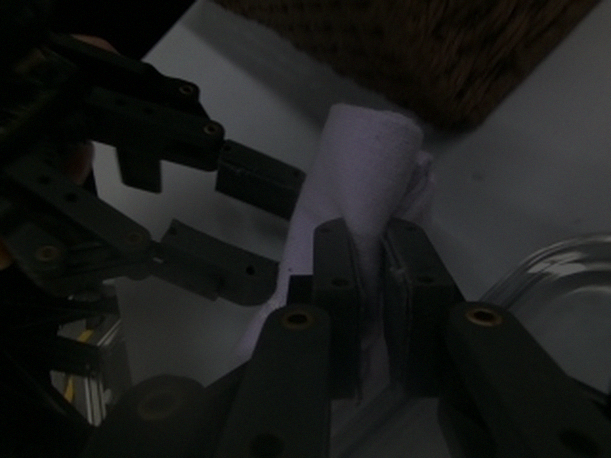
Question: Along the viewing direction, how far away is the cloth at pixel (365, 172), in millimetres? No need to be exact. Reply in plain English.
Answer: 94 mm, roughly.

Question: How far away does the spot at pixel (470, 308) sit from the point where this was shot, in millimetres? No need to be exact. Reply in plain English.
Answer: Estimated at 71 mm.

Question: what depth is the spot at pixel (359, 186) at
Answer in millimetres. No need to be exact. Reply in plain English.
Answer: Maybe 94 mm.

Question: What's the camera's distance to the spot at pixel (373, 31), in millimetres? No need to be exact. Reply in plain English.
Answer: The spot at pixel (373, 31) sits about 143 mm away.

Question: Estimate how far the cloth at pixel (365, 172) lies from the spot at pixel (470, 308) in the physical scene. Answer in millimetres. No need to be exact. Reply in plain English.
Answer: About 38 mm apart.

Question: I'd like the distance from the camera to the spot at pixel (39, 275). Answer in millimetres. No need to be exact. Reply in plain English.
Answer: Approximately 120 mm.

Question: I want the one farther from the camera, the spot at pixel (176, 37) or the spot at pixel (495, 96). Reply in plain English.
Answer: The spot at pixel (176, 37) is more distant.

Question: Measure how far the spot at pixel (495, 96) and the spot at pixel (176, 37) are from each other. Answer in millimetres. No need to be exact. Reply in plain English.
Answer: Roughly 355 mm in a straight line.

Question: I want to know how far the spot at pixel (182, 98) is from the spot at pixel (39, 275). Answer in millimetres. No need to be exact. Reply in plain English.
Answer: It's about 97 mm.

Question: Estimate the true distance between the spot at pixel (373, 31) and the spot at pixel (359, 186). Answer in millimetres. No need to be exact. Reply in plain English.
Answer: It's about 78 mm.

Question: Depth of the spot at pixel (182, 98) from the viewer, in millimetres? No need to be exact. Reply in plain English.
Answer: 183 mm or so.

